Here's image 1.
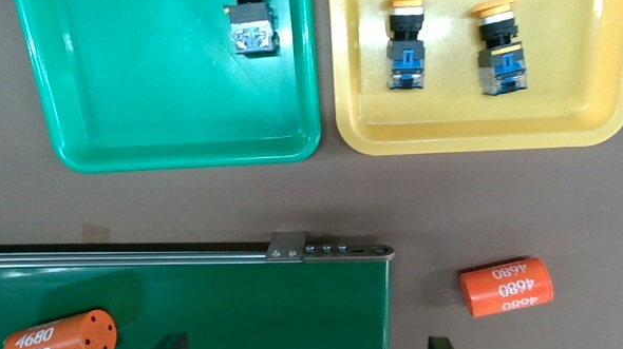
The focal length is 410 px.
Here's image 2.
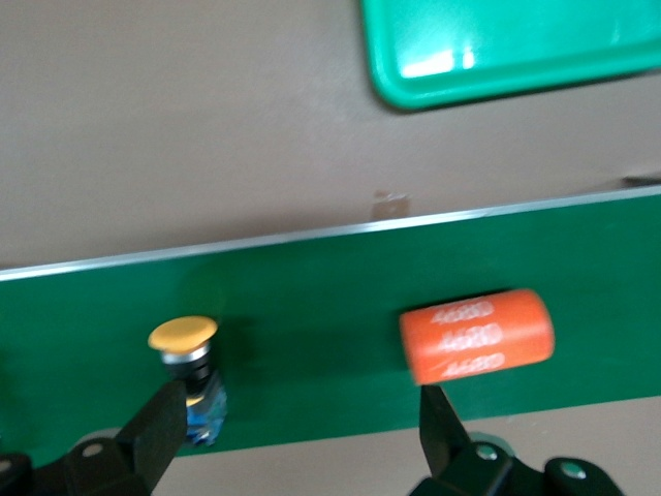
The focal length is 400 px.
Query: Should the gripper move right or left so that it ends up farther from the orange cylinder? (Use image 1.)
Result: right
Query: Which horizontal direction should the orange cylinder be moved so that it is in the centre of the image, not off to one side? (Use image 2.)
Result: left
